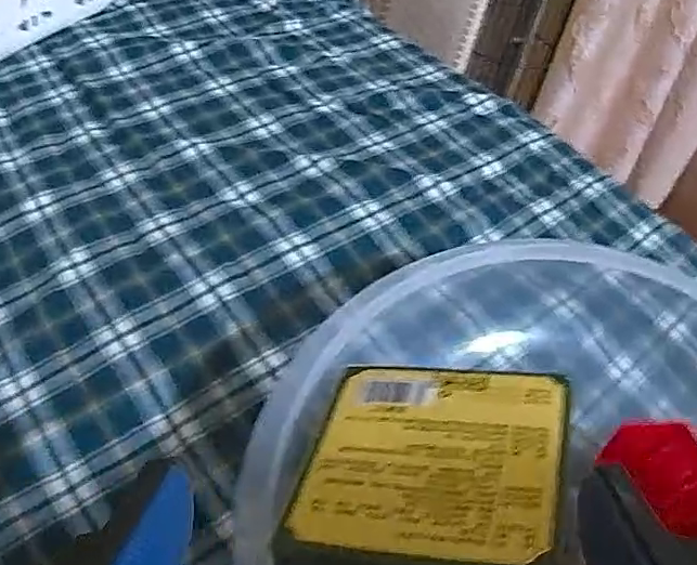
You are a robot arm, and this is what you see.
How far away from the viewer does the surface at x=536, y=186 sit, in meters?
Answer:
Approx. 0.31 meters
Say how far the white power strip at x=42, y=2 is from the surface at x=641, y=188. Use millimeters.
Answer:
Approx. 1377 millimeters
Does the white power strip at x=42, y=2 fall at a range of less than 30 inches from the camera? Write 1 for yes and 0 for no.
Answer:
1
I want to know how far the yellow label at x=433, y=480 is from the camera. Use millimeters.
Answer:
Approx. 149 millimeters
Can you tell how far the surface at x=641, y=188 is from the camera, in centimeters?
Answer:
Approx. 142 centimeters
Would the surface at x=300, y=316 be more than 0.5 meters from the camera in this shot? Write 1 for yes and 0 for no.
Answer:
0
